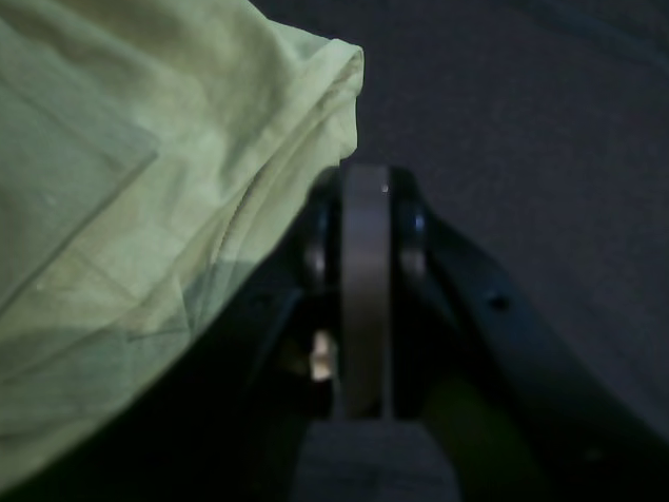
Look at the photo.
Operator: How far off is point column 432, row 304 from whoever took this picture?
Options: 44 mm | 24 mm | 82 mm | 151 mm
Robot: 82 mm
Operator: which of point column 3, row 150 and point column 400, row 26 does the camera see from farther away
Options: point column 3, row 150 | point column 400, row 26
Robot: point column 400, row 26
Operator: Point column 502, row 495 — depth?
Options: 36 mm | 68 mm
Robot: 68 mm
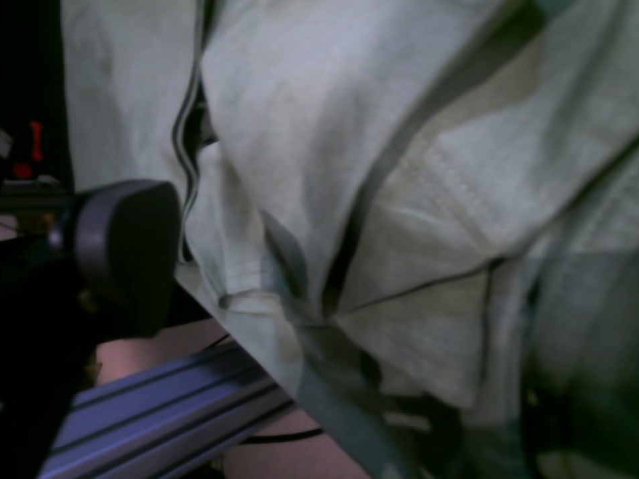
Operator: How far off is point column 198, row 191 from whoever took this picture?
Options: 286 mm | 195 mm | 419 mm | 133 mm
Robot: 195 mm
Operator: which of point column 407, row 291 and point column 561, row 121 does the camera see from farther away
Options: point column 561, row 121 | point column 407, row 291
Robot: point column 407, row 291
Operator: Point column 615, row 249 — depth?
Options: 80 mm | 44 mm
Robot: 80 mm
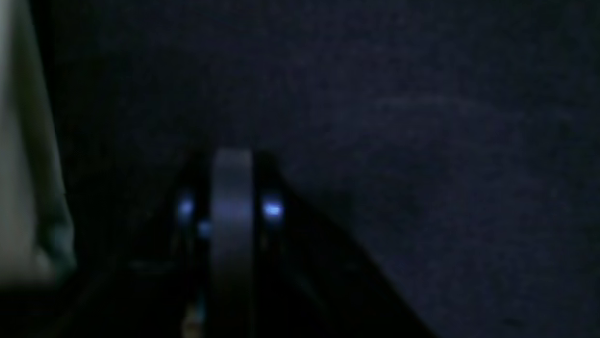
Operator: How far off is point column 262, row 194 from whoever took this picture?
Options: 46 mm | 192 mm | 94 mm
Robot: 94 mm
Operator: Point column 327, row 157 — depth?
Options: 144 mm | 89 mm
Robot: 144 mm
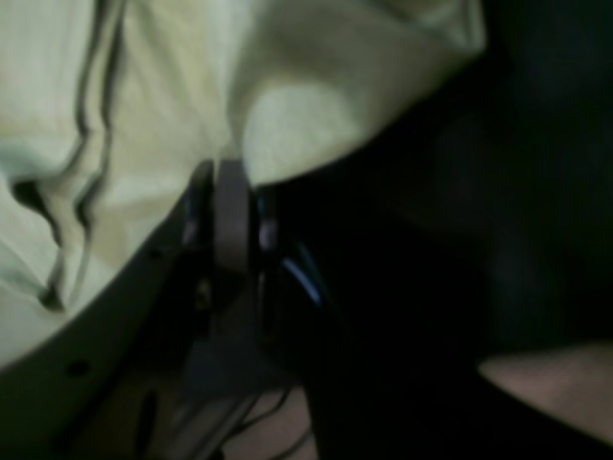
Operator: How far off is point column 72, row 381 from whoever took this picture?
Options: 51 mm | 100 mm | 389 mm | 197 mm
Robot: 51 mm
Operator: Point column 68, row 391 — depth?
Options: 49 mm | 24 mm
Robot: 49 mm
